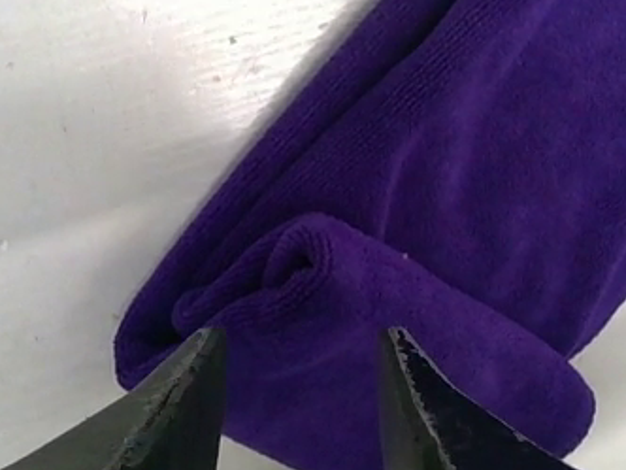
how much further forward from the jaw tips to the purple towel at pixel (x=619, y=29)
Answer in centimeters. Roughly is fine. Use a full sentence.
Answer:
Along the gripper's pointing direction, the purple towel at pixel (x=619, y=29) lies ahead of the fingertips by 11 centimeters.
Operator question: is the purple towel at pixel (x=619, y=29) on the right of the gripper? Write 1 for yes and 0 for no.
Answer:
1
